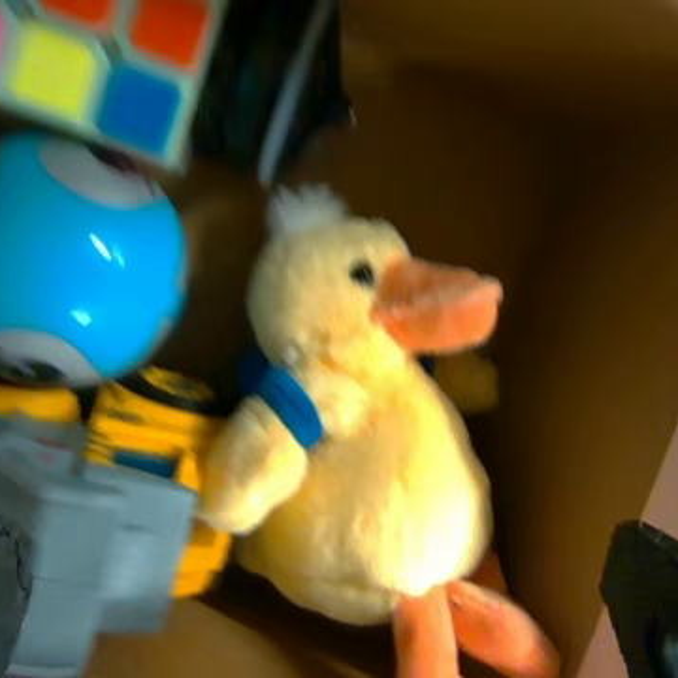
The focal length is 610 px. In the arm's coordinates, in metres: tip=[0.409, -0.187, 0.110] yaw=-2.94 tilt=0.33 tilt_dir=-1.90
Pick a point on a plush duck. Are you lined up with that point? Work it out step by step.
Plush duck: at (345, 477)
Spot straight below the gripper: (277, 434)
Offset right in the picture ≈ 0.018 m
Offset up in the picture ≈ -0.013 m
Picture right, in the arm's axes = (cos(yaw), sin(yaw)) = (cos(-2.94), sin(-2.94)) = (-0.980, -0.200)
Picture up, in the arm's axes = (-sin(yaw), cos(yaw)) = (0.200, -0.980)
Move = offset right × picture right + offset up × picture up = 0.018 × (-0.980, -0.200) + (-0.013) × (0.200, -0.980) = (-0.020, 0.009) m
New position = tip + move = (0.409, -0.187) + (-0.020, 0.009) = (0.389, -0.178) m
Distance to move = √((-0.020)² + 0.009²) = 0.022 m
Lined up (within 0.02 m)? 0.022 ≥ 0.02, so no
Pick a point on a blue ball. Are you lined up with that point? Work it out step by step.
Blue ball: at (51, 264)
Spot straight below the gripper: (277, 434)
Offset right in the picture ≈ -0.049 m
Offset up in the picture ≈ 0.042 m
Picture right, in the arm's axes = (cos(yaw), sin(yaw)) = (cos(-2.94), sin(-2.94)) = (-0.980, -0.200)
Picture up, in the arm's axes = (-sin(yaw), cos(yaw)) = (0.200, -0.980)
Move = offset right × picture right + offset up × picture up = -0.049 × (-0.980, -0.200) + 0.042 × (0.200, -0.980) = (0.056, -0.031) m
New position = tip + move = (0.409, -0.187) + (0.056, -0.031) = (0.465, -0.218) m
Distance to move = √(0.056² + (-0.031)²) = 0.064 m
Lined up (within 0.02 m)? 0.064 ≥ 0.02, so no
